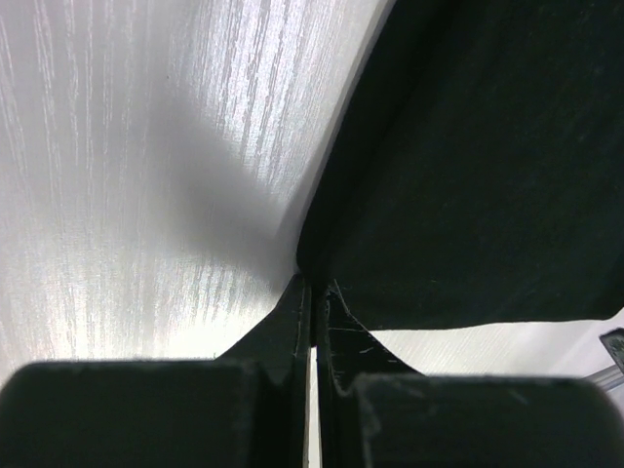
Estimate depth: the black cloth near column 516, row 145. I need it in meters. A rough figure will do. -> 0.15 meters
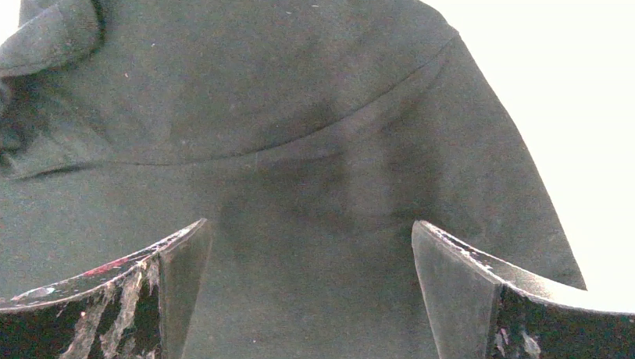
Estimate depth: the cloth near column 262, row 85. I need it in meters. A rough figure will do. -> 0.16 meters
